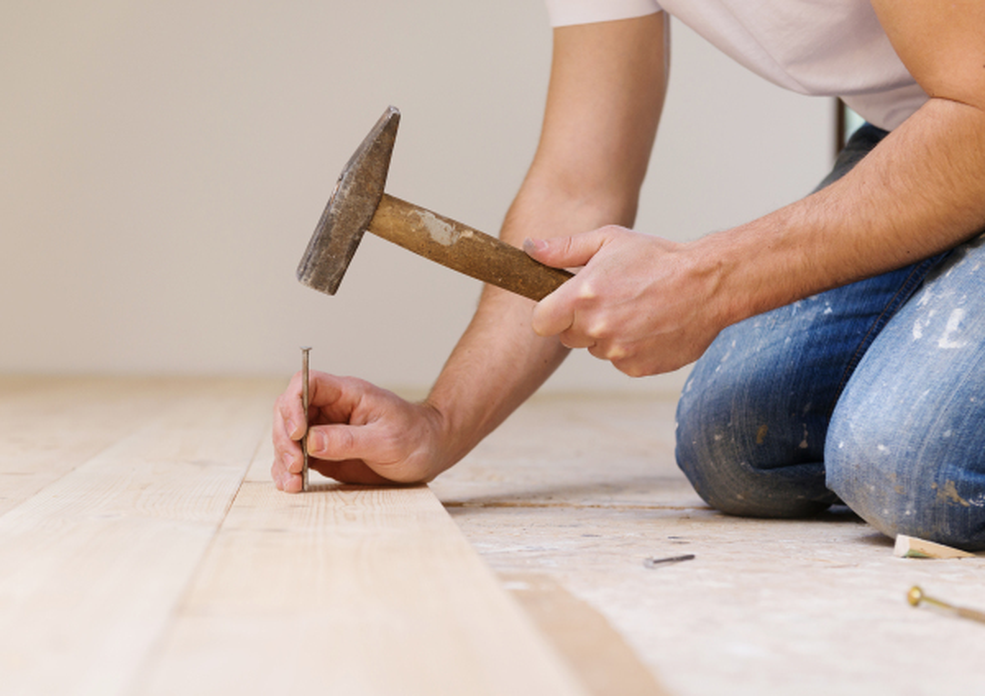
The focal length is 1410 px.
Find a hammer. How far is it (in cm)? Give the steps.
Position in the image: (409, 228)
Edges: (330, 202), (563, 281)
Size in pixels = √((563 − 330)² + (281 − 202)²) = 246 px
Real size ≈ 15.6 cm
Distance from the camera = focal length × real size ÷ size in pixels = 1410 × 15.6 ÷ 246 = 89.4 cm
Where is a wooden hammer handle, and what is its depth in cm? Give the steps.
Position in the image: (463, 250)
Edges: (376, 212), (557, 288)
Size in pixels = √((557 − 376)² + (288 − 212)²) = 196 px
Real size ≈ 12.5 cm
Distance from the camera = focal length × real size ÷ size in pixels = 1410 × 12.5 ÷ 196 = 89.9 cm
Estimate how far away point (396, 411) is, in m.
0.93
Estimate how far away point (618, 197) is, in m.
1.07
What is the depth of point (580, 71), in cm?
106.9
